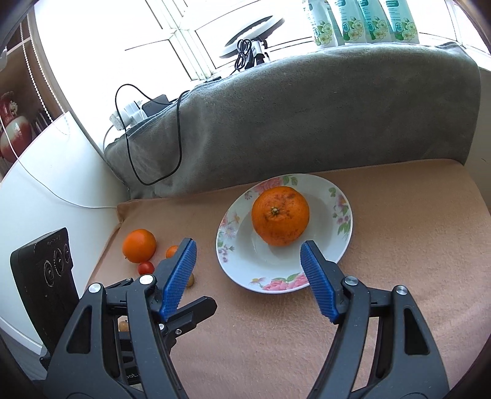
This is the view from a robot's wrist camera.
Prompt: Next, the distance between the white floral plate at column 258, row 266 and the orange at column 280, row 214. (in millimeters) Leave out the unit.
Response: 72

Prompt: open gripper how much for the orange at column 280, row 214 (millimeters)? Leave out the unit.
Response: 72

